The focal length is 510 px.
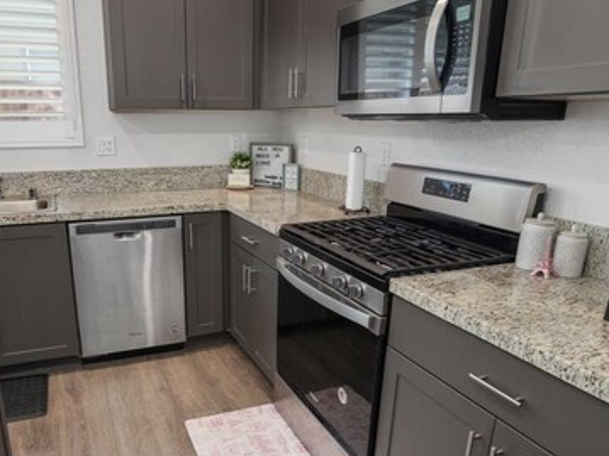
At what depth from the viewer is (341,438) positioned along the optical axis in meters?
1.83

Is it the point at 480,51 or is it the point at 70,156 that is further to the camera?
the point at 70,156

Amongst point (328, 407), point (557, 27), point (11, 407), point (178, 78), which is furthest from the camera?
point (178, 78)

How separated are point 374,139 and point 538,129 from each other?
93cm

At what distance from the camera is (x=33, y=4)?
2.76m

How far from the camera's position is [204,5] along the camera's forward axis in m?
2.87

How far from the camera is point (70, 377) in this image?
256 centimetres

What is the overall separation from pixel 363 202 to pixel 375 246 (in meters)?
0.79

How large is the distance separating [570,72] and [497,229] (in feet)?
2.08

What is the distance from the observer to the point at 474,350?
50.8 inches

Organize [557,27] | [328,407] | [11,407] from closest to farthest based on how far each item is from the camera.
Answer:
[557,27], [328,407], [11,407]

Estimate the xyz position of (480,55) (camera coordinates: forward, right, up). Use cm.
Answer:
(156, 49, 48)

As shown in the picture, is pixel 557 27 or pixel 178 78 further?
pixel 178 78

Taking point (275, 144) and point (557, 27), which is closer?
point (557, 27)

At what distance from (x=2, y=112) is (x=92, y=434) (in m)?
1.88

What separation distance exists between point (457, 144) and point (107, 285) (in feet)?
6.04

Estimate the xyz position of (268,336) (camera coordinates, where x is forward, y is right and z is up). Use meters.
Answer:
(2.44, -0.18, -0.54)

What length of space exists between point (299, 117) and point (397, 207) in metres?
1.24

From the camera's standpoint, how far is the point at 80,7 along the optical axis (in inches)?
113

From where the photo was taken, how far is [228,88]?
3.02 metres

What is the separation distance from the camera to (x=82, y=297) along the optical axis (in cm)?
257

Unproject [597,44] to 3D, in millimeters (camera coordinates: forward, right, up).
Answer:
(1316, 675, 421)

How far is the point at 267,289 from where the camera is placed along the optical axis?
243cm
